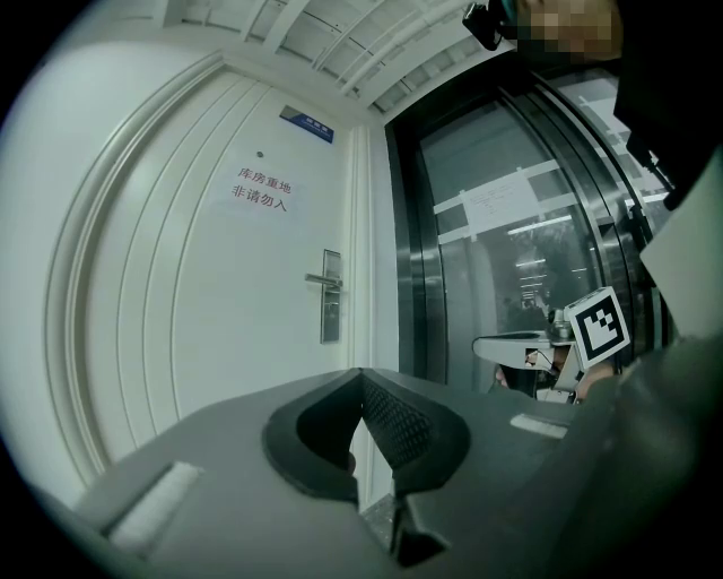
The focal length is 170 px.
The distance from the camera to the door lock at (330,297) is 579 mm.
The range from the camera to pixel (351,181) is 731 mm.
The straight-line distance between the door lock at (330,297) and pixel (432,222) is 648 mm.
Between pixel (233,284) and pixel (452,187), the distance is 1034 mm.
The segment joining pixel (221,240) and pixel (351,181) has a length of 607 mm.
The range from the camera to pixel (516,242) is 527 mm.
